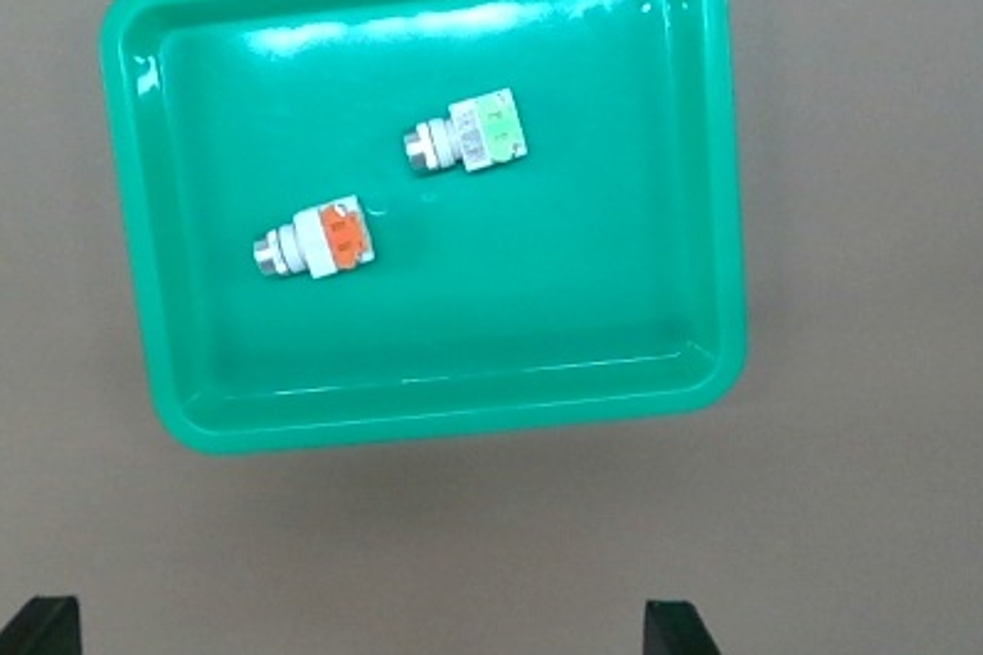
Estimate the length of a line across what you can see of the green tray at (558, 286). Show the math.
Actual size ≈ 33.0 cm
Edges: (126, 221), (734, 160)
Size in pixels = sqrt((734 - 126)^2 + (221 - 160)^2) = 611 px
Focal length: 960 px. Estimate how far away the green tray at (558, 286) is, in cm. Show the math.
Depth = focal length * actual size / size in pixels = 960 * 33.0 / 611 = 51.8 cm
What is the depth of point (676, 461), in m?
0.562
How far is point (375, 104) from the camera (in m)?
0.535
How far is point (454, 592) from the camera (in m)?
0.579
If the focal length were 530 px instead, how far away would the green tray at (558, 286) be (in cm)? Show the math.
Depth = focal length * actual size / size in pixels = 530 * 33.0 / 611 = 28.6 cm
